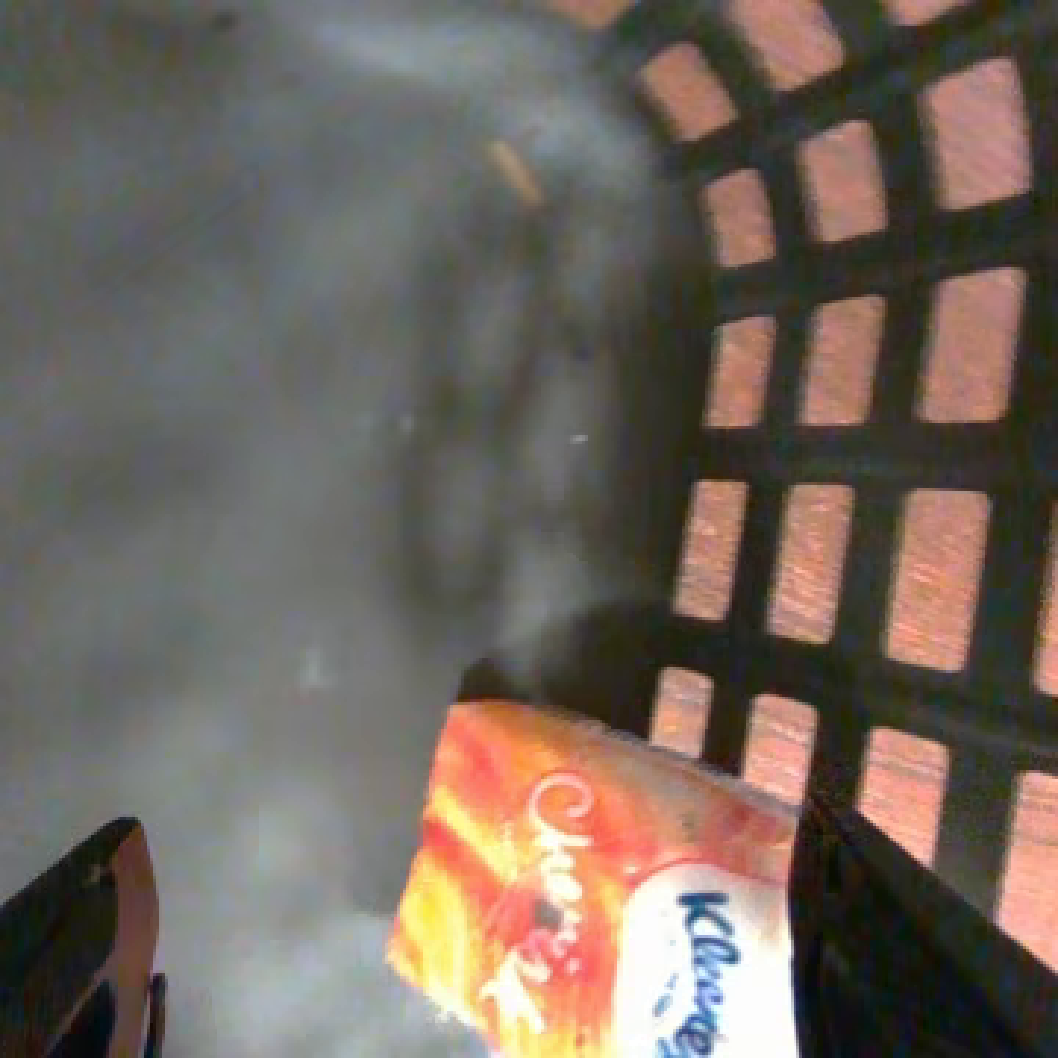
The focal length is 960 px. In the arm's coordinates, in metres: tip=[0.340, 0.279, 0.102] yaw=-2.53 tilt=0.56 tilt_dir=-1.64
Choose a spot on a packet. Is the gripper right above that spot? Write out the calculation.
Packet: pixel (586, 936)
Spot straight below the gripper: (275, 703)
Gap right in the image ≈ 0.038 m
Gap up in the image ≈ -0.029 m
Image right, in the arm's axes = (cos(yaw), sin(yaw)) = (cos(-2.53), sin(-2.53)) = (-0.819, -0.574)
Image up, in the arm's axes = (-sin(yaw), cos(yaw)) = (0.574, -0.819)
Move = gap right * image right + gap up * image up = 0.038 * (-0.819, -0.574) + (-0.029) * (0.574, -0.819) = (-0.048, 0.002) m
Target = tip + move = (0.340, 0.279) + (-0.048, 0.002) = (0.292, 0.281) m
Distance to move = sqrt((-0.048)^2 + 0.002^2) = 0.048 m
Lined up (within 0.02 m)? 0.048 >= 0.02, so no
